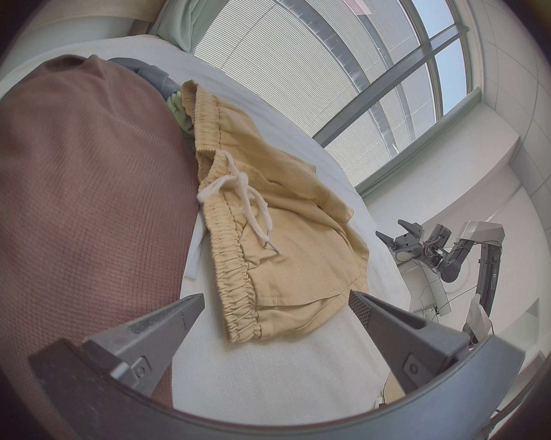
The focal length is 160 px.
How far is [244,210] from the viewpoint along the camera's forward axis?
15.7 cm

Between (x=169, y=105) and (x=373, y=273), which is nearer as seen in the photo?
(x=169, y=105)

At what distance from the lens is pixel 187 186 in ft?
0.428

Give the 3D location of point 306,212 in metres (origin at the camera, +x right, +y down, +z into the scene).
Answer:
(0.053, -0.014, 0.266)

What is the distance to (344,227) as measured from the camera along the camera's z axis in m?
0.395

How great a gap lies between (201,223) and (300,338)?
0.530ft

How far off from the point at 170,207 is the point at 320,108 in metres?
1.533

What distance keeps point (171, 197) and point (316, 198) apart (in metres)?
0.237

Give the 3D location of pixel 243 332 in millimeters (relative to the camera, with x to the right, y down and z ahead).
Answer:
(-26, 93, 109)

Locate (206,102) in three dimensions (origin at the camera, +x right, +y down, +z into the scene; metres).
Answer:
(-0.084, -0.145, 0.152)

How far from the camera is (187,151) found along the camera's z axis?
153 millimetres

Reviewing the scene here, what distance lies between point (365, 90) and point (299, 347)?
5.915 ft

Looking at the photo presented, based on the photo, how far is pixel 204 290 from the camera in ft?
0.383

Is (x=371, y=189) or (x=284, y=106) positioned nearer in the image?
(x=284, y=106)

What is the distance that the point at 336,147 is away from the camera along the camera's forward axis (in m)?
1.443

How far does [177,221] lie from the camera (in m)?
0.109

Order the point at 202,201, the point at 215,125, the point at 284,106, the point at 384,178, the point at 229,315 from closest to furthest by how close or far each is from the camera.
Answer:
the point at 229,315 → the point at 202,201 → the point at 215,125 → the point at 284,106 → the point at 384,178

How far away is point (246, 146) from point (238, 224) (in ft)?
0.313

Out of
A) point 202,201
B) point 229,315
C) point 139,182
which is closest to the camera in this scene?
point 139,182

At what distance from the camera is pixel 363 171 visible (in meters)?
1.802

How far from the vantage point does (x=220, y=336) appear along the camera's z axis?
0.101 metres

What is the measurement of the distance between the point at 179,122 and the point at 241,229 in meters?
0.163

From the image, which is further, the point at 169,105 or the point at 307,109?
the point at 307,109
